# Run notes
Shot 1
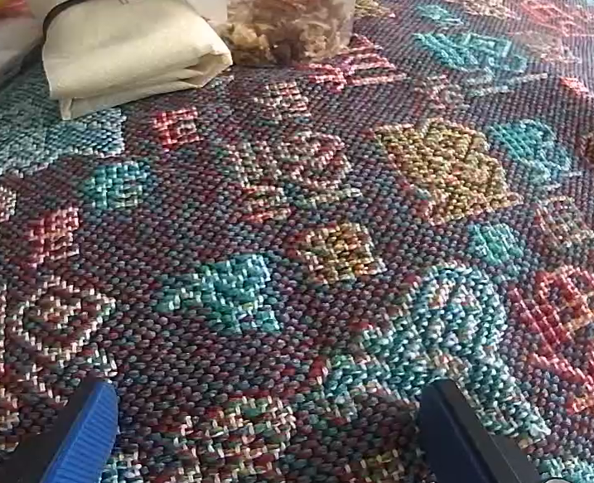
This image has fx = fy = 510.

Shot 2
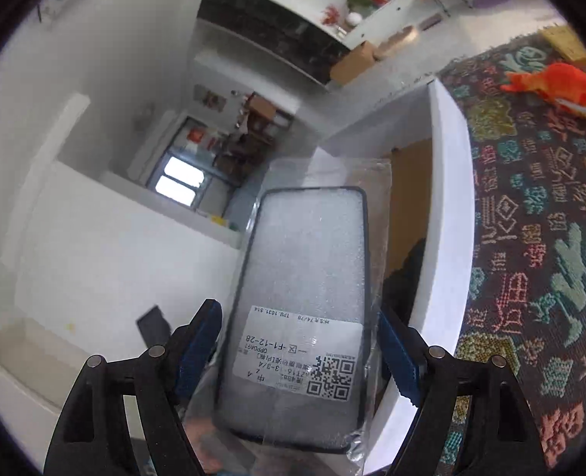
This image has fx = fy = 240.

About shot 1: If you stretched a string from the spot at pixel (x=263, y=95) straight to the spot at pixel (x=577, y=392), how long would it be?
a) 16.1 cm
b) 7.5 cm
a
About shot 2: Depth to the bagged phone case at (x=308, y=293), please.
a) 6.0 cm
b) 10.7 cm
b
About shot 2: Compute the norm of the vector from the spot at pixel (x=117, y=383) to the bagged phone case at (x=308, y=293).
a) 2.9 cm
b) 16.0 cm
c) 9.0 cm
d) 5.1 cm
c
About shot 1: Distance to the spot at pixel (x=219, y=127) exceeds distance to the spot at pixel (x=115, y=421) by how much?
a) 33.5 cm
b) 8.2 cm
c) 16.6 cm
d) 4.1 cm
b
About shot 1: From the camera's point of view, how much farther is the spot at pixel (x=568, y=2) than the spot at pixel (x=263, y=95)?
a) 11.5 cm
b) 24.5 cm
a
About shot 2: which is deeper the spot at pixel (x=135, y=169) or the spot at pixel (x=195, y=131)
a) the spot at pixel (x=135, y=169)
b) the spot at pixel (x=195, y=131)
b
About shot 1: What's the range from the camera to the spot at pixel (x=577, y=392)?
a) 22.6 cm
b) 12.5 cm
b
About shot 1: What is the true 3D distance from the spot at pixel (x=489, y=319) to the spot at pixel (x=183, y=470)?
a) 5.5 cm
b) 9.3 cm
b
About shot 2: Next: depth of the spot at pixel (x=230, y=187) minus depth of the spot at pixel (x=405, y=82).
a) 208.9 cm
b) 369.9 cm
b
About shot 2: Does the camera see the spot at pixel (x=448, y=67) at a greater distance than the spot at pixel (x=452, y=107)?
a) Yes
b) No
a
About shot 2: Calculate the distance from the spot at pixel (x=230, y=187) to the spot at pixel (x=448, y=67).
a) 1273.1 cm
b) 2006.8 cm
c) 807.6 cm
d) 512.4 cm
d
